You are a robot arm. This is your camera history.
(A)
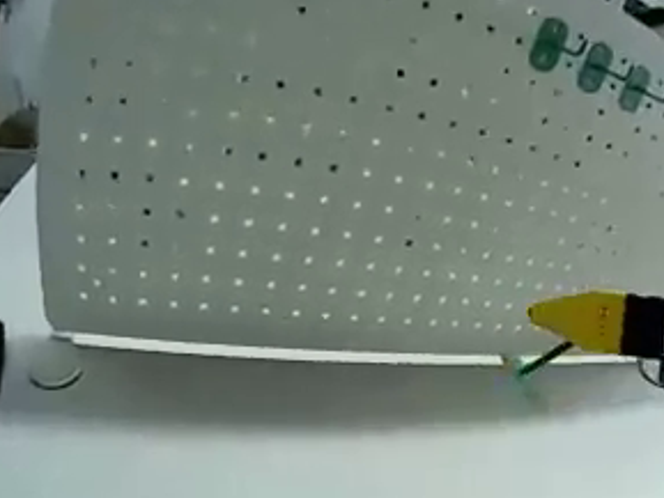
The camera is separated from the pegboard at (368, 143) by 34.4 centimeters.
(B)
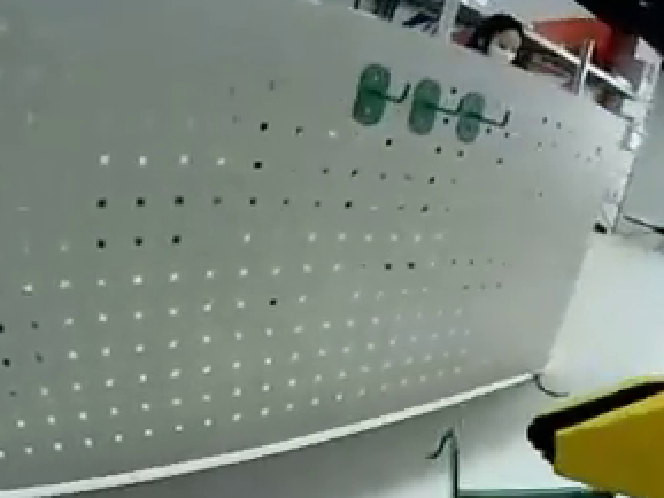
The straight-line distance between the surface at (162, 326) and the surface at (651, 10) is 488.3 centimeters.
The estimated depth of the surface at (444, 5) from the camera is 250.2 centimeters.
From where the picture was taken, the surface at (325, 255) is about 37.9 centimeters away.
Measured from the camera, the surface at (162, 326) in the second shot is 33.1 centimeters away.
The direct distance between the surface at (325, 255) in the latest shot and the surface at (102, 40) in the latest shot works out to 22.9 centimeters.
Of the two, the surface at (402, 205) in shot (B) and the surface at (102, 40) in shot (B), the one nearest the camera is the surface at (102, 40) in shot (B).
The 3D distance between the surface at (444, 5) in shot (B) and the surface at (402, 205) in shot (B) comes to 256.9 centimeters.
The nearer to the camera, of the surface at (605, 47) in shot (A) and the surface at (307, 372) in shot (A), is the surface at (605, 47) in shot (A).
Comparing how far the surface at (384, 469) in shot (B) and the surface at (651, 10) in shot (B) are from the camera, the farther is the surface at (651, 10) in shot (B).
